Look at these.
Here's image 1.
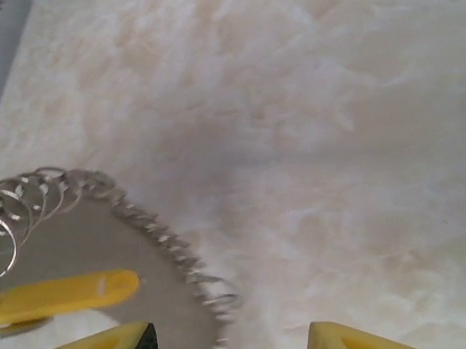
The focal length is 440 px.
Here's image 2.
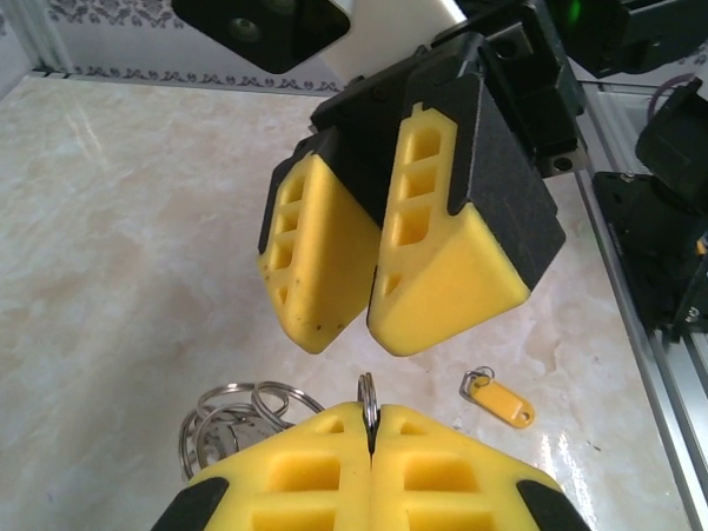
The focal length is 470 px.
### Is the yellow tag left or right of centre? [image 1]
left

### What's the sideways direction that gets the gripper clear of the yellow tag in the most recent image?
left

